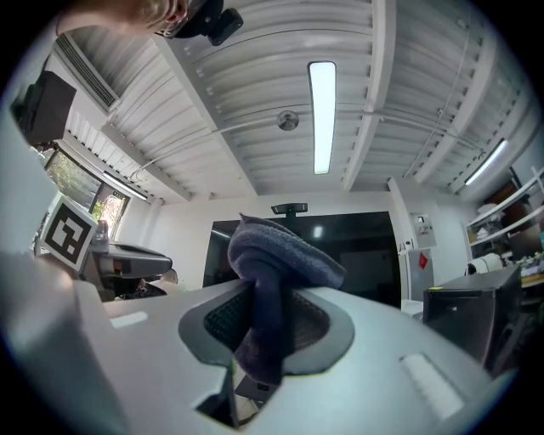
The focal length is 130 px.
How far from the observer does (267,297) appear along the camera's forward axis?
9.9cm

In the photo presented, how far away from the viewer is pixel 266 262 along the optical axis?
0.345 feet

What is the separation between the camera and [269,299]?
0.098 meters

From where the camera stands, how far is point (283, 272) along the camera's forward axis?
104 mm

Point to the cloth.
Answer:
(280, 254)
